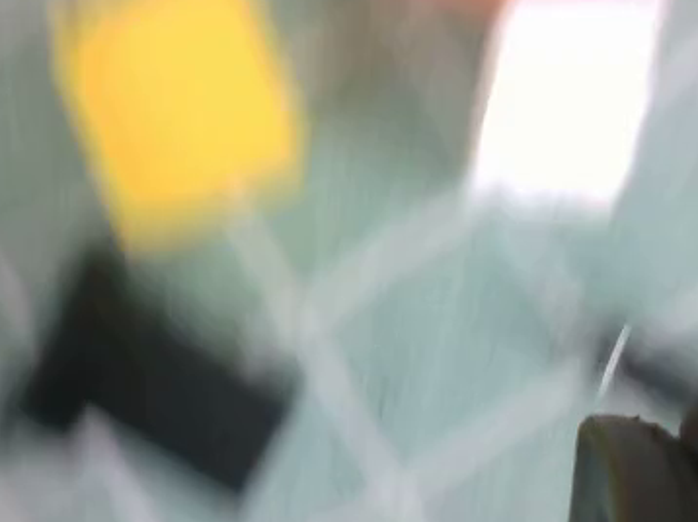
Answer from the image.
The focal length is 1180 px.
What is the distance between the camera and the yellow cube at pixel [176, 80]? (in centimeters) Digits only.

20.3

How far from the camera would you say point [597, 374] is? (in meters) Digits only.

0.232

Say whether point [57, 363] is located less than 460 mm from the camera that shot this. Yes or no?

Yes.

